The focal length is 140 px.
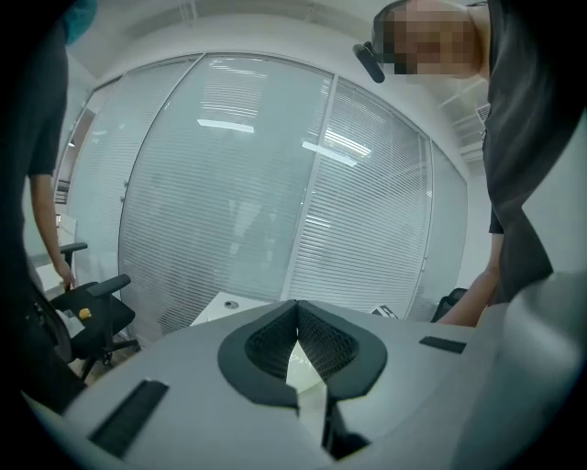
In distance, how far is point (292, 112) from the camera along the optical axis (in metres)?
0.64

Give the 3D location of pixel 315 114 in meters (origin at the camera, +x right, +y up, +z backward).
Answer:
(0.127, 0.710, -0.664)

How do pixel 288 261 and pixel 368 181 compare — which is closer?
pixel 288 261

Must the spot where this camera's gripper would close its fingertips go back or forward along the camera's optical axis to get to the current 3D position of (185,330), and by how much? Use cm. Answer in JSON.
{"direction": "back", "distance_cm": 5.2}

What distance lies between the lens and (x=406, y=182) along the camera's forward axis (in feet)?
2.63

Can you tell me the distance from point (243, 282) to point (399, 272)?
100.7cm

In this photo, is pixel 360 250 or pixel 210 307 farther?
pixel 360 250

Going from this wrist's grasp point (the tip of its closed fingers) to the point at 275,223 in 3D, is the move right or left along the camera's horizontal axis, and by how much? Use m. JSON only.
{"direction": "left", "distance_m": 0.099}

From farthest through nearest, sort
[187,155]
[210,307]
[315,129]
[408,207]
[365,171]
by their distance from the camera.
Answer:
[408,207] → [365,171] → [315,129] → [187,155] → [210,307]

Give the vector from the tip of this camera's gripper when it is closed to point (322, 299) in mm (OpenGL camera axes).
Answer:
(148, -315, -613)

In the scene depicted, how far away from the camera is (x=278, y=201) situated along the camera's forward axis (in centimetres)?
65.7

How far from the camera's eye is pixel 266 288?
0.67 meters

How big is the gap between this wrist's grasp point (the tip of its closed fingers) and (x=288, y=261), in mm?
578

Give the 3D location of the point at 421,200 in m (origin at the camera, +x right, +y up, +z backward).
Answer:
(0.988, 0.260, -0.838)

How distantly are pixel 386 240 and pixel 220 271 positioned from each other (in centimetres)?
97.0

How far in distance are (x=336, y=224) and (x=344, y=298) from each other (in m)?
0.44

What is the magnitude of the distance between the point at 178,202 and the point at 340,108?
1105 millimetres

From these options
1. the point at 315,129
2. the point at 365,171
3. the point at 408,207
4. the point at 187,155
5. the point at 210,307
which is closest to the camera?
the point at 210,307

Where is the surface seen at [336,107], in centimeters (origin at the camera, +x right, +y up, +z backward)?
(26.8, 81.2, -68.6)

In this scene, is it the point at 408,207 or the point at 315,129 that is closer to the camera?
the point at 315,129

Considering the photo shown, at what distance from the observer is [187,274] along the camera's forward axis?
0.59 meters

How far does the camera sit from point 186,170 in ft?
1.84

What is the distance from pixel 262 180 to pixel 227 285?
553mm

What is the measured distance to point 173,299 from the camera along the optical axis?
1.876 feet

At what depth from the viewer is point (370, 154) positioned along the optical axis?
739 millimetres

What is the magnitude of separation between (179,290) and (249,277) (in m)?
0.41

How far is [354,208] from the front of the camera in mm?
731
